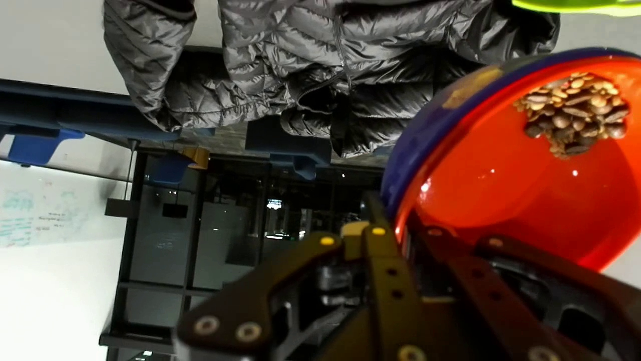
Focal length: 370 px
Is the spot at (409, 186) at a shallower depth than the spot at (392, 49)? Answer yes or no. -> yes
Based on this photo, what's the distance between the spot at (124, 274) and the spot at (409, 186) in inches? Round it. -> 205 inches
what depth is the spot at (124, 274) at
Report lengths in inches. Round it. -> 180 inches
